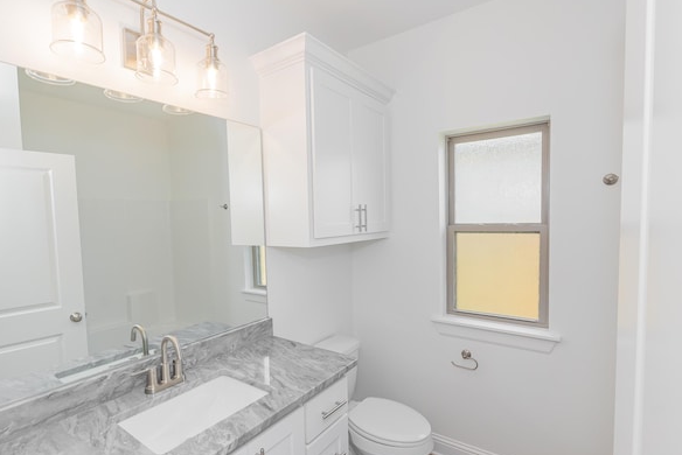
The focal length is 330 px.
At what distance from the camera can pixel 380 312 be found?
2.31 metres

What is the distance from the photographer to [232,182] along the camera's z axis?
5.46 ft

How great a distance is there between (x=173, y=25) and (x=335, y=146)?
88cm

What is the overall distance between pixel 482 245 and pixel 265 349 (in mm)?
1420

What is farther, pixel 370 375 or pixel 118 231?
pixel 370 375

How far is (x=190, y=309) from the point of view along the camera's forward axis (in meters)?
1.48

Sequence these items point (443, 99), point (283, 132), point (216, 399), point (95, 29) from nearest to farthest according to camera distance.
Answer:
point (95, 29) → point (216, 399) → point (283, 132) → point (443, 99)

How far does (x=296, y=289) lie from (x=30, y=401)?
121 cm

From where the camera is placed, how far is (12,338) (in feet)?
3.21

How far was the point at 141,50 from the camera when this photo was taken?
1202mm

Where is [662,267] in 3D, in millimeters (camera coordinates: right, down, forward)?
(333, 42, 352)

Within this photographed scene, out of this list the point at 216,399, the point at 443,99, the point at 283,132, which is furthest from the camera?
the point at 443,99

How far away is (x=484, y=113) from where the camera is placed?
191 cm

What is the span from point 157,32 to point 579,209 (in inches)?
79.8

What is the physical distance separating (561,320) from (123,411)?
6.57 ft

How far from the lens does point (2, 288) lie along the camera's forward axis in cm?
97

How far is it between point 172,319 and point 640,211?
1.56m

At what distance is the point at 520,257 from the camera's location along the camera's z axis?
6.41 feet

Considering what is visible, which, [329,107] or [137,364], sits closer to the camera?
[137,364]

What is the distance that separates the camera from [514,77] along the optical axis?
1.83 metres

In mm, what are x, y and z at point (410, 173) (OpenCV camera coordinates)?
(447, -350, 2162)

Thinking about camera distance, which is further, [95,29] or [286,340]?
[286,340]

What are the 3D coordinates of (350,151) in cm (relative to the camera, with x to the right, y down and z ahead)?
(5, -43, 186)
